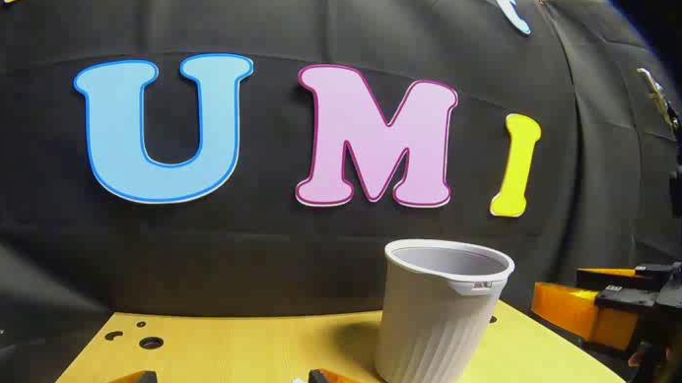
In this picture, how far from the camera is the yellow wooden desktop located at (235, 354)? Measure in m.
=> roughly 0.508 m
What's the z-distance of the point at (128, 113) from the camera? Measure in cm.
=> roughly 45.5 cm
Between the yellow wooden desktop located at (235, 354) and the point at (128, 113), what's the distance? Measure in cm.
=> roughly 56.5 cm
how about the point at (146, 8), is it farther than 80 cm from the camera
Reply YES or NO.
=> NO
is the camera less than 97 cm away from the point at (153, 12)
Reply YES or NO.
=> YES
